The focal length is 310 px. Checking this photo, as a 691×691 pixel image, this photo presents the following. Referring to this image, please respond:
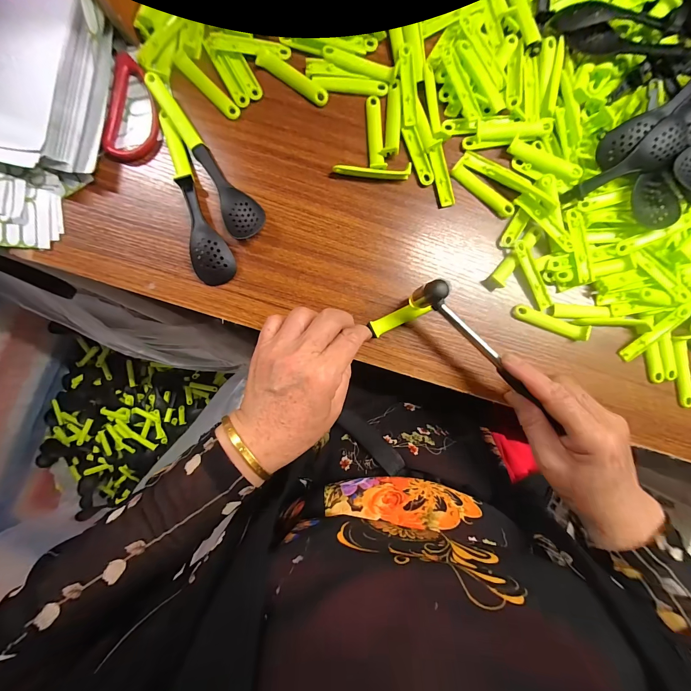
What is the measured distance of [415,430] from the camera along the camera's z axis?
35.9 centimetres

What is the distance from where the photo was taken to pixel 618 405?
0.331m

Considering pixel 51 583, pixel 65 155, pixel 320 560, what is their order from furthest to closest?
pixel 65 155
pixel 51 583
pixel 320 560

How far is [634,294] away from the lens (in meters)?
0.318

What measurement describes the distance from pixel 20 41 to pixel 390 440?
1.725ft

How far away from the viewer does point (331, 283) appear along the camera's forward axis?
321mm

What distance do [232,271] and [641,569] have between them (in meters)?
0.438

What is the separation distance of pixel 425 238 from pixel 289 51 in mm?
232

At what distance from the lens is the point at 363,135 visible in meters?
0.318

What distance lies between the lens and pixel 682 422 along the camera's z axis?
0.332 m

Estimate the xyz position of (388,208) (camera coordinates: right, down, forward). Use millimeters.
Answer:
(44, -141, 320)

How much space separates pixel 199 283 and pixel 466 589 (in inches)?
12.89

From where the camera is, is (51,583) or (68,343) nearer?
(51,583)

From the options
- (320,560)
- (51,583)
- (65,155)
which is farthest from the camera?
(65,155)

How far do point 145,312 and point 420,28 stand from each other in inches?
20.46

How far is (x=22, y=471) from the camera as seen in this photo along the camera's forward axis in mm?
909

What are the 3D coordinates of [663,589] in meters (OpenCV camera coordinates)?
(0.249, 0.191, 0.243)

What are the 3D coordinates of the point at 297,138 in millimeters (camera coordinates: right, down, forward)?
(-49, -212, 317)

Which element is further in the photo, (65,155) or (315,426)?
(65,155)

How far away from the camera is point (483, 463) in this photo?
367mm

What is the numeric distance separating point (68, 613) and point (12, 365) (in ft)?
2.743

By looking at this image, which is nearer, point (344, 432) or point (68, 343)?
point (344, 432)

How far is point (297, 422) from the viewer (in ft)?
0.802
